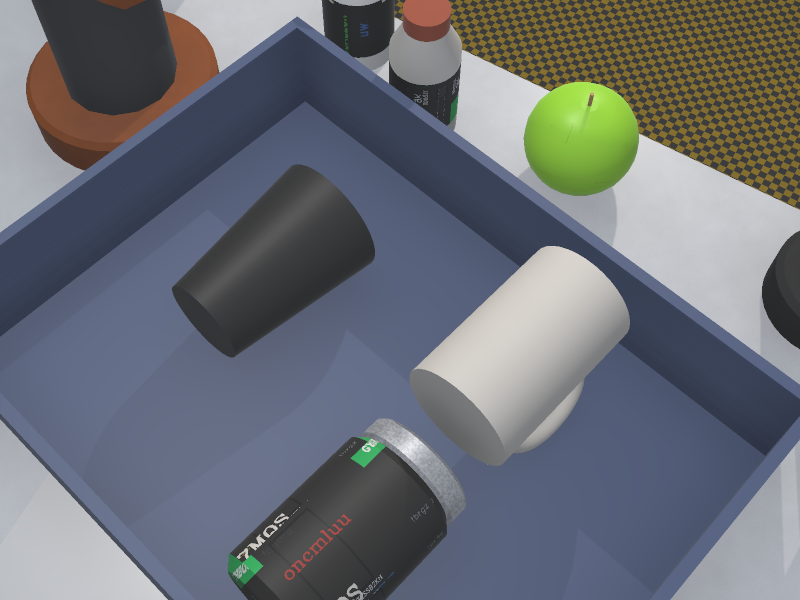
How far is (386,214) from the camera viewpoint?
2.237 feet

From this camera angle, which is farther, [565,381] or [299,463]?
[299,463]

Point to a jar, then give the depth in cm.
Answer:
(353,522), 50.4 cm

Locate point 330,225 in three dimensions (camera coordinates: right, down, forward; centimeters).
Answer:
(-4.0, -4.3, 59.5)

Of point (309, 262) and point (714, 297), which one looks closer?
point (309, 262)

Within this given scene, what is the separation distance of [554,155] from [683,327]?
0.14 m

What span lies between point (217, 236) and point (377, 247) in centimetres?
10.5

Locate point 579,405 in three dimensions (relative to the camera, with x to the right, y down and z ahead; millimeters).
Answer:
(107, 63, 614)

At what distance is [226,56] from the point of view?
2.477 feet

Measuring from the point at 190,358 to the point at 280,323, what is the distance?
66mm

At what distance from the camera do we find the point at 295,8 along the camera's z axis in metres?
0.78

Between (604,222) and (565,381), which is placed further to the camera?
(604,222)

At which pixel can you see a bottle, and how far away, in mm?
(427, 58), 645 mm

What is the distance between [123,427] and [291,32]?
27.1cm

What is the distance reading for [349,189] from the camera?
0.69 meters

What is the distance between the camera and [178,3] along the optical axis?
2.563 feet

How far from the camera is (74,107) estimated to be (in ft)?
2.25

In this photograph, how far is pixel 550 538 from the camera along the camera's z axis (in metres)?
0.57

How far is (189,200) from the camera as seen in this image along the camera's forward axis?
68.6cm
